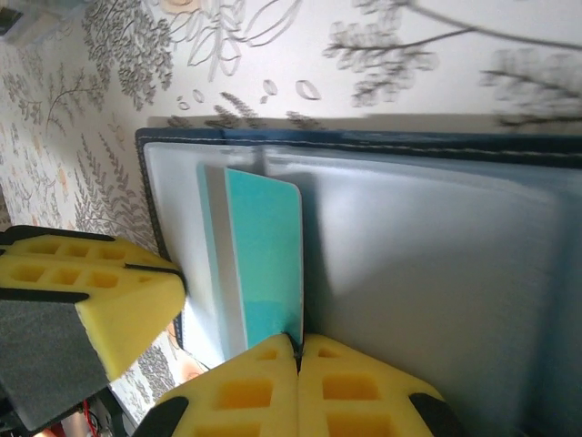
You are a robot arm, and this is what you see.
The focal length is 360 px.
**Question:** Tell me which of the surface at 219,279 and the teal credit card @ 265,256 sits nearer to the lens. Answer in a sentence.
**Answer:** Between the surface at 219,279 and the teal credit card @ 265,256, the lens is nearest to the teal credit card @ 265,256.

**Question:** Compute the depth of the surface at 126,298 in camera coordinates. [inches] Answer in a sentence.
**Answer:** From the viewpoint of this photo, the surface at 126,298 is 4.8 in away.

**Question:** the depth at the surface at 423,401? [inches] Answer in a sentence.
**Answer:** The depth of the surface at 423,401 is 2.4 in.

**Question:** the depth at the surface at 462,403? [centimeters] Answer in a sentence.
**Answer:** The depth of the surface at 462,403 is 6.8 cm.

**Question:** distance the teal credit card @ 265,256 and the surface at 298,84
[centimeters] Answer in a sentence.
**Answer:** The actual distance between the teal credit card @ 265,256 and the surface at 298,84 is close to 4.4 cm.

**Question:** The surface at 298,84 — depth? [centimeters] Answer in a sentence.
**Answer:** The surface at 298,84 sits 8.7 cm from the camera.

